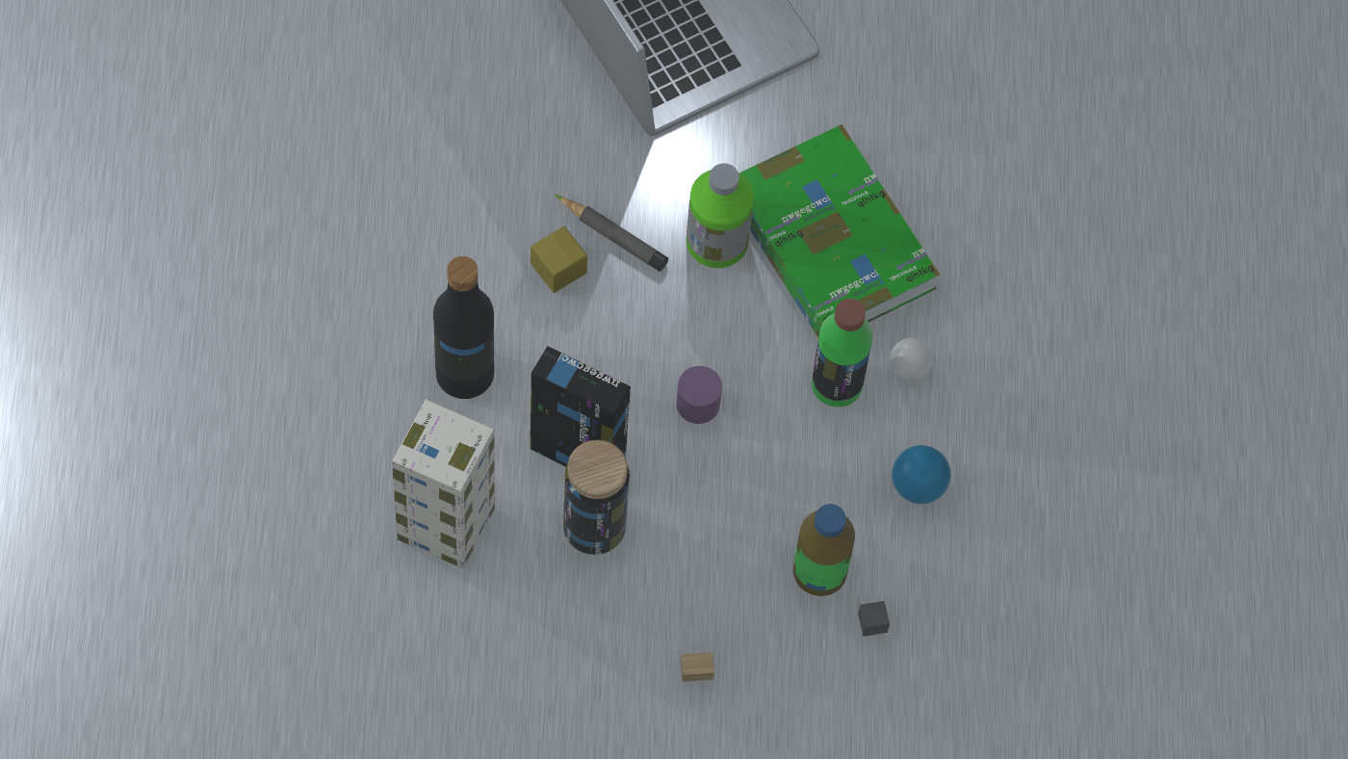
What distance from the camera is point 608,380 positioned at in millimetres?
3635

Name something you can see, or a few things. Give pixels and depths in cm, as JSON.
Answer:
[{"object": "block", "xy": [873, 618], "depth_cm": 370.8}, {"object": "marker", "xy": [616, 234], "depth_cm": 389.0}]

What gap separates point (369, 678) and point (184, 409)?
350mm

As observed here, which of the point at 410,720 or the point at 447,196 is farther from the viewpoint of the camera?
the point at 447,196

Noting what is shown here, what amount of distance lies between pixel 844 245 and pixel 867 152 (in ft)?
0.44

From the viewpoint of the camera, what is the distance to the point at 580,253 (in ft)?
12.63

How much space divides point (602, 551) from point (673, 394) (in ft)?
0.64

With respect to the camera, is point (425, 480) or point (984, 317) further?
point (984, 317)

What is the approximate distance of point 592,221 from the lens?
3.90m

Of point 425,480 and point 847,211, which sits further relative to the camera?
point 847,211

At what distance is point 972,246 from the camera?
12.861ft

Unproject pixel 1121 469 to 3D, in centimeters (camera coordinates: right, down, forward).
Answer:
(45.6, 9.2, 381.6)

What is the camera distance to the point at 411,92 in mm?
3972

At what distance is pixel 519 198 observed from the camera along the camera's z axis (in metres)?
3.92

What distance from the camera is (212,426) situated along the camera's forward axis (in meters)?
3.80

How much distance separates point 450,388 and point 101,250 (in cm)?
39.8

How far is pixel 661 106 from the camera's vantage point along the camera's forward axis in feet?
13.00

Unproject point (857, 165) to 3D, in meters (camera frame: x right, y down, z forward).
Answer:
(0.192, -0.224, 3.919)
